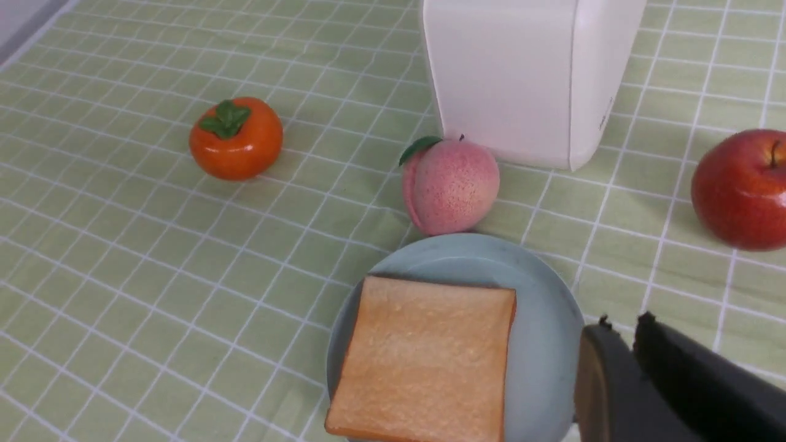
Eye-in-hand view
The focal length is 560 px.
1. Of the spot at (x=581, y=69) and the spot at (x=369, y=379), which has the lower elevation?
the spot at (x=369, y=379)
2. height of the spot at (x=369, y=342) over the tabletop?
3.0 centimeters
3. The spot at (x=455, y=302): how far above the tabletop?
2.7 centimeters
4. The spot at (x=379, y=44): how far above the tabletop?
0.0 centimeters
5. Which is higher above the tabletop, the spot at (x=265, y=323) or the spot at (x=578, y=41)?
the spot at (x=578, y=41)
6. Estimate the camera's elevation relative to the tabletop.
38.2 centimeters
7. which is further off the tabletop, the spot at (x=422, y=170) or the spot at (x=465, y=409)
the spot at (x=422, y=170)
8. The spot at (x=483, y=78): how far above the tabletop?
10.9 centimeters
